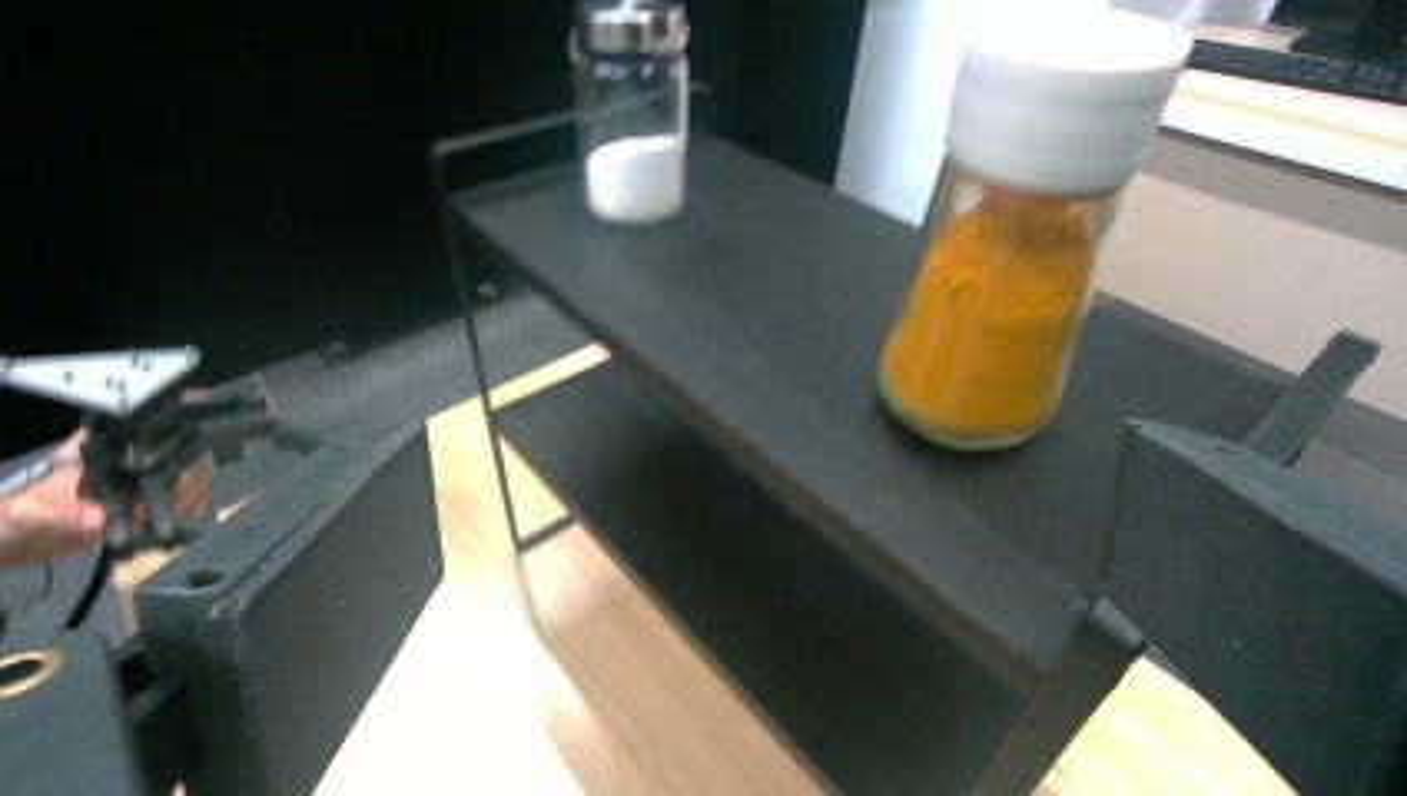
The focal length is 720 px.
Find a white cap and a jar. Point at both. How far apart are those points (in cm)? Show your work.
White cap: at (1066, 74), depth ≈ 18.3 cm
Jar: at (608, 58), depth ≈ 33.9 cm
Offset in the image plane ≈ 15.8 cm
Depth offset = 33.9 − 18.3 = 15.6 cm
Distance = √(offset in the image plane² + depth offset²) = √(15.8² + 15.6²) = 22.2 cm
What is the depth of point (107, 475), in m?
0.50
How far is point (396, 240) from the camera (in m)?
1.17
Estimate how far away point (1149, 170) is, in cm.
140.8
